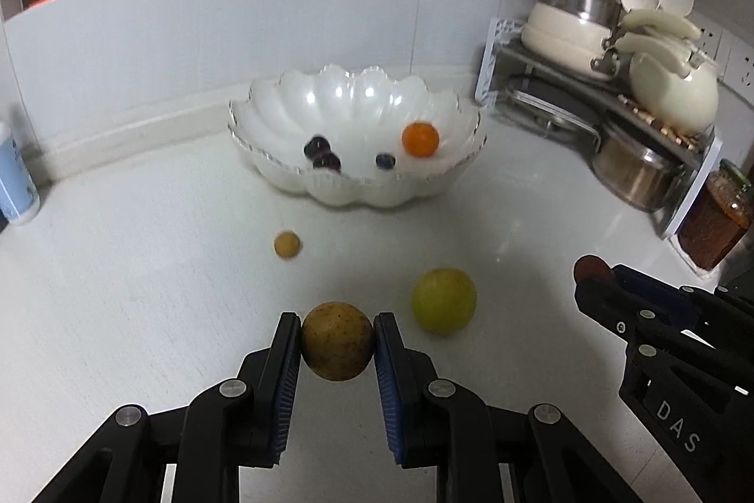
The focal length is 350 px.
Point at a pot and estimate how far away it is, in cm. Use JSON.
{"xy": [574, 16], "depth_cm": 34.2}
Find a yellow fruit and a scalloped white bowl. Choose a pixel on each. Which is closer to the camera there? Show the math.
Yellow fruit: at (443, 300), depth ≈ 22.6 cm
Scalloped white bowl: at (364, 111), depth ≈ 46.4 cm
Compare the depths: 22.6 < 46.4
Closer to the camera: yellow fruit
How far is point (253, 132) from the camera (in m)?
0.382
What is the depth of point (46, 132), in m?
0.343
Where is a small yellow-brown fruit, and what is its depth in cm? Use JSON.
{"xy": [288, 243], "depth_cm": 28.8}
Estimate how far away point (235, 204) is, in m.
0.345
